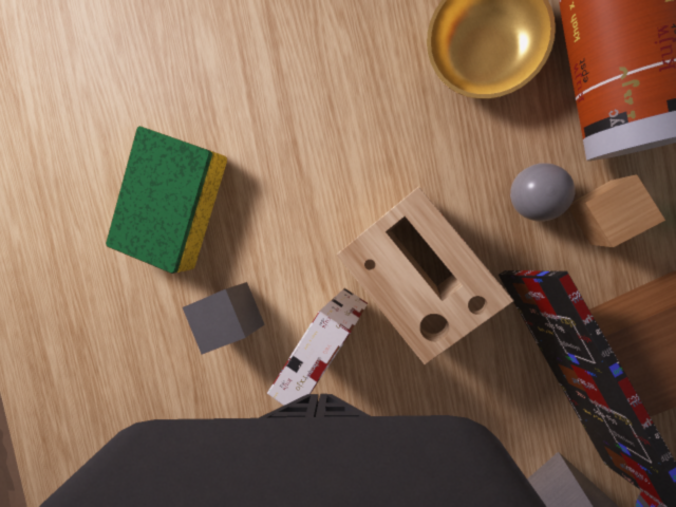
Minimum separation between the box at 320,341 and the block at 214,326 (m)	0.044 meters
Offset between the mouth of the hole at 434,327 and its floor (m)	0.023 meters
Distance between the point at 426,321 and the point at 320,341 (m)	0.086 meters
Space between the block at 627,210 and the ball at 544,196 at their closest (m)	0.005 meters
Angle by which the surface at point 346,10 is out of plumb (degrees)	90 degrees
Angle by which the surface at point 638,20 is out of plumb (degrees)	75 degrees
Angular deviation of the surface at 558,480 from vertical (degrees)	0 degrees
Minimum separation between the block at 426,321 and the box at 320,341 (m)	0.018 meters
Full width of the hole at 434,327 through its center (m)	0.020 meters
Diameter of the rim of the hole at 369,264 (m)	0.008 meters
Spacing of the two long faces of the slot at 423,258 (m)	0.017 meters
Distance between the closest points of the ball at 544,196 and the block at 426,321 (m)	0.047 meters
